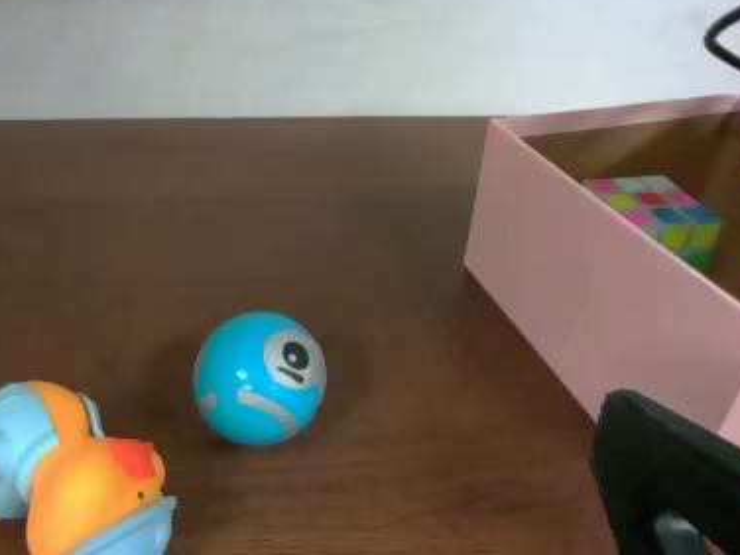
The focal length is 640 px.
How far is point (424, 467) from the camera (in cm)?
28.3
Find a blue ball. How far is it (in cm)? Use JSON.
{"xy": [262, 361], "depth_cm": 26.2}
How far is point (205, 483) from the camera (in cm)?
27.4
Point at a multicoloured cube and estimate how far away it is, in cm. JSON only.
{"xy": [656, 207], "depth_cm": 36.5}
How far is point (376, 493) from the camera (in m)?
0.271
